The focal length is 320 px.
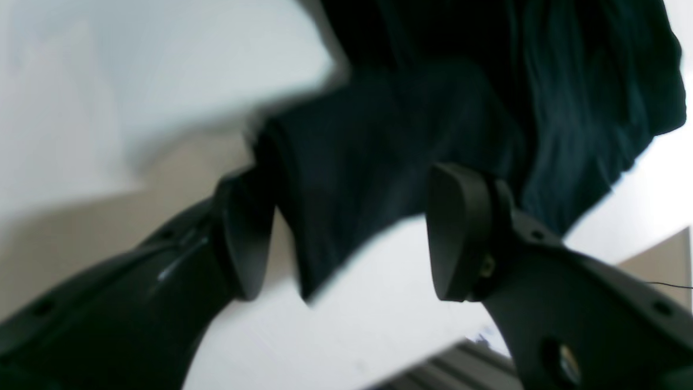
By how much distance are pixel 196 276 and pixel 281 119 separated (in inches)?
3.07

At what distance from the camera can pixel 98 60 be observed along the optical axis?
0.371 ft

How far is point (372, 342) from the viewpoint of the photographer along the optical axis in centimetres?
15.6

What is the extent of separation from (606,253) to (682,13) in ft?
0.930

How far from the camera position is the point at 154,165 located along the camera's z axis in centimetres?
11.9

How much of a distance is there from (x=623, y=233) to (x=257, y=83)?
0.349m

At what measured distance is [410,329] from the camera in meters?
0.166

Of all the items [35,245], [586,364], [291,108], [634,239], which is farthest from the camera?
[634,239]

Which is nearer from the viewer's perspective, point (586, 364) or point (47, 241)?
point (586, 364)

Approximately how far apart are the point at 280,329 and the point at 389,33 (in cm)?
15.0

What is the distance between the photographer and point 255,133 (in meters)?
0.135

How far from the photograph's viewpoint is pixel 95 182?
0.366ft

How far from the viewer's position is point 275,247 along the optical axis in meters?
0.136

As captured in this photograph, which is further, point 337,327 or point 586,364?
point 337,327

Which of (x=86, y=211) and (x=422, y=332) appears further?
(x=422, y=332)

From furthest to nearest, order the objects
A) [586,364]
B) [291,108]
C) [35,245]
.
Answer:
[291,108] → [35,245] → [586,364]

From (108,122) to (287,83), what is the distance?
6.8cm

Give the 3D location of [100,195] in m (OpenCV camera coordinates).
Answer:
(-0.084, 0.000, 0.112)

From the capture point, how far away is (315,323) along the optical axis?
0.143 m

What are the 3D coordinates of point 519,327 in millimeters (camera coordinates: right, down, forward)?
(42, 32, 74)

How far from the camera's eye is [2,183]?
101 millimetres

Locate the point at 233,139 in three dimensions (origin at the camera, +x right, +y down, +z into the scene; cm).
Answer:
(-4.5, -2.2, 13.2)
